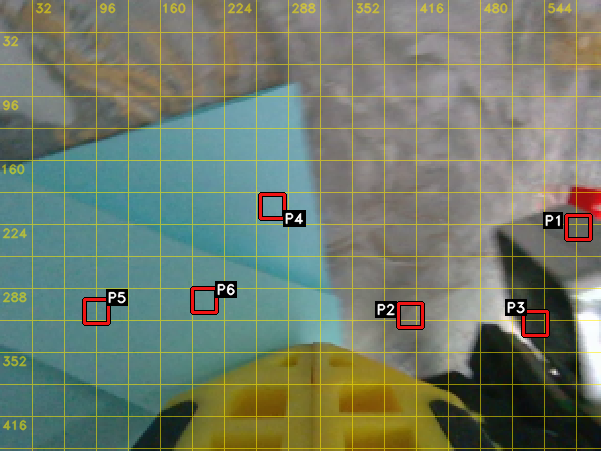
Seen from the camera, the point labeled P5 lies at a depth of six centimetres.
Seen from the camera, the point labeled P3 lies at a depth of eleven centimetres.
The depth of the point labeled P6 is eight centimetres.
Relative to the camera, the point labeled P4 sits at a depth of nine centimetres.
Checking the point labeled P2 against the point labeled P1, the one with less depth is the point labeled P1.
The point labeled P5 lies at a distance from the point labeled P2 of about thirteen centimetres.
